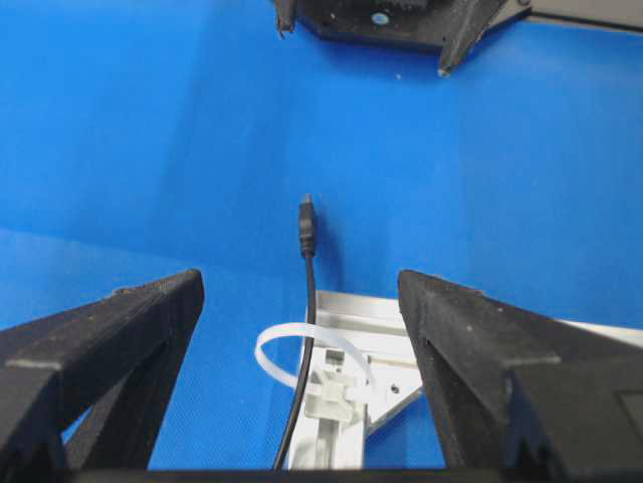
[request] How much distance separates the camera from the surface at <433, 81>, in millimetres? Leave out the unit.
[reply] 403
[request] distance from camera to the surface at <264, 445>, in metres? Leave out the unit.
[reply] 0.27
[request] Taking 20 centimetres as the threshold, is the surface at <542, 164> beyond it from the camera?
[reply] yes
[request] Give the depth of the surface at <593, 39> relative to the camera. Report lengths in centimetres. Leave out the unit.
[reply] 44
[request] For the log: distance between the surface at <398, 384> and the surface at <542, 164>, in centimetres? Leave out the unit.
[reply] 17
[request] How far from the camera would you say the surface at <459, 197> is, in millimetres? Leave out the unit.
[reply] 352
